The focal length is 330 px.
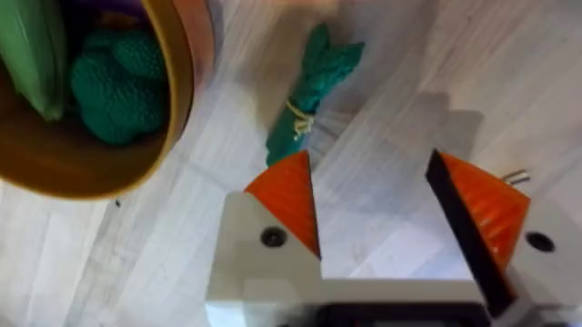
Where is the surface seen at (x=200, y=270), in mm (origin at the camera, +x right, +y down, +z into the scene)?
(-88, 104, 333)

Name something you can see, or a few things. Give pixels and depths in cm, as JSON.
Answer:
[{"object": "bucket", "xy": [90, 139], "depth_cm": 21.5}, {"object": "vegetable", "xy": [312, 91], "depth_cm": 21.8}]

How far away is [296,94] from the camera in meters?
0.231

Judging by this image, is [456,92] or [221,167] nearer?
[456,92]

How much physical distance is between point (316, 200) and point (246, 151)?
7.1 cm

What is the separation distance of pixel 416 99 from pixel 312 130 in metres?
0.077

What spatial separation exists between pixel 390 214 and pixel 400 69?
4.63 inches

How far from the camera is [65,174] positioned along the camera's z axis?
0.620ft

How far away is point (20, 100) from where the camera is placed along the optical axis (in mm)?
206

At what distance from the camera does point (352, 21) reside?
0.215 meters

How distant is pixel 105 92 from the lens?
0.192 meters

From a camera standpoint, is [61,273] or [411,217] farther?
[61,273]

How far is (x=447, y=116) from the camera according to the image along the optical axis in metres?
0.235

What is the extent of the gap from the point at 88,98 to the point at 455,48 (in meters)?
0.230

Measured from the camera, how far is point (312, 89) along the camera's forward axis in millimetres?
218

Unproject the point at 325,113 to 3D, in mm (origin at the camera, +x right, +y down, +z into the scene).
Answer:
(27, -39, 244)

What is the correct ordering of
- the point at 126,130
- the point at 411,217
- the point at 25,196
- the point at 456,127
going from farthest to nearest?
the point at 25,196
the point at 411,217
the point at 456,127
the point at 126,130

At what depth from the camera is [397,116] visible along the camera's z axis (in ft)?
0.784
